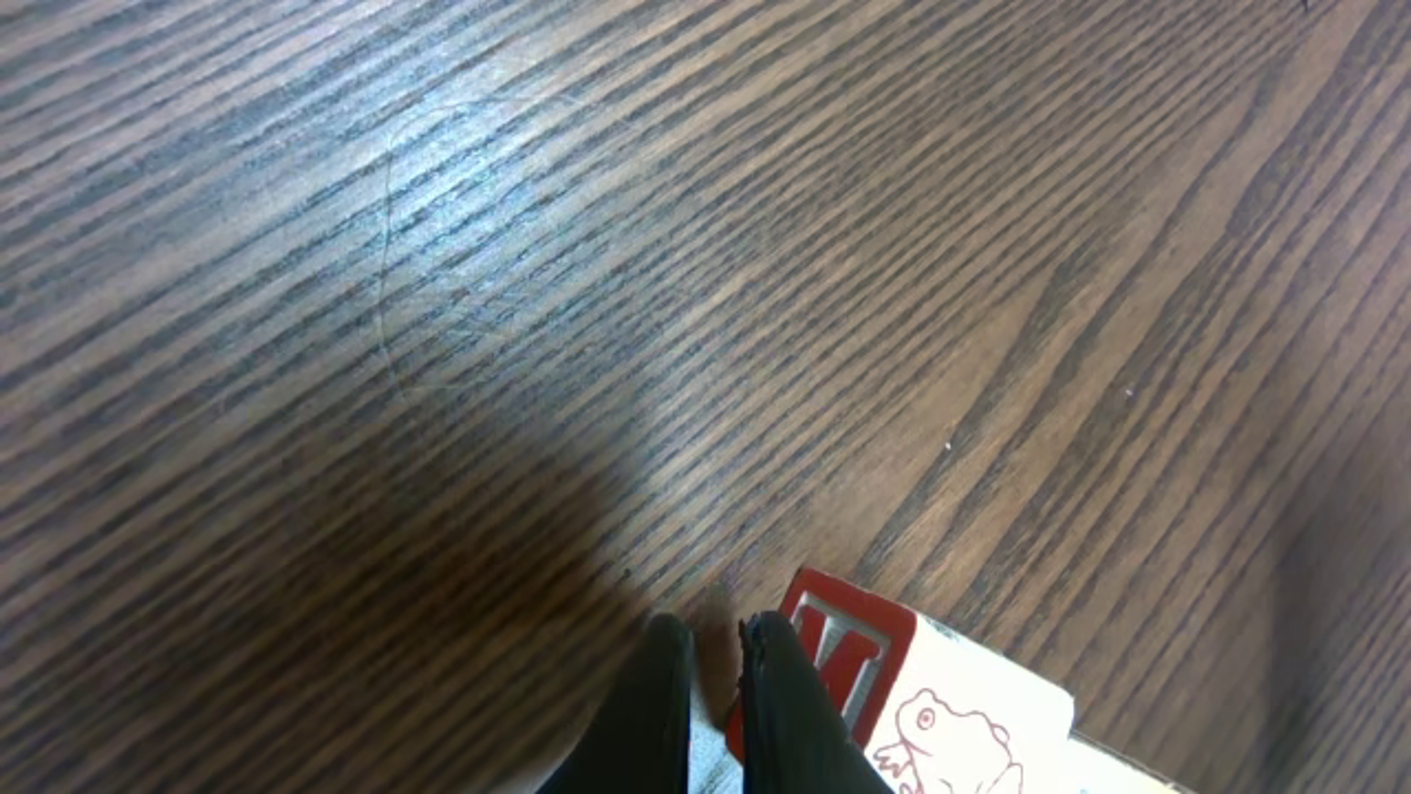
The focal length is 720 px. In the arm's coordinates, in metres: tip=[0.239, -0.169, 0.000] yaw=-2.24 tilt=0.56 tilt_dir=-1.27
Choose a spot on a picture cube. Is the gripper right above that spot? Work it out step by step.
Picture cube: at (949, 706)
Going straight down, the gripper lands at: (673, 622)
Gap right in the image ~ 0.026 m
Gap up in the image ~ -0.004 m
Image right, in the arm's axes = (cos(yaw), sin(yaw)) = (cos(-2.24), sin(-2.24)) = (-0.620, -0.784)
Image up, in the arm's axes = (-sin(yaw), cos(yaw)) = (0.784, -0.620)
Move = gap right * image right + gap up * image up = 0.026 * (-0.620, -0.784) + (-0.004) * (0.784, -0.620) = (-0.019, -0.018) m
Target = tip + move = (0.239, -0.169) + (-0.019, -0.018) = (0.220, -0.187) m
Distance to move = sqrt((-0.019)**2 + (-0.018)**2) = 0.026 m
Lined up (within 0.02 m)? 0.026 >= 0.02, so no
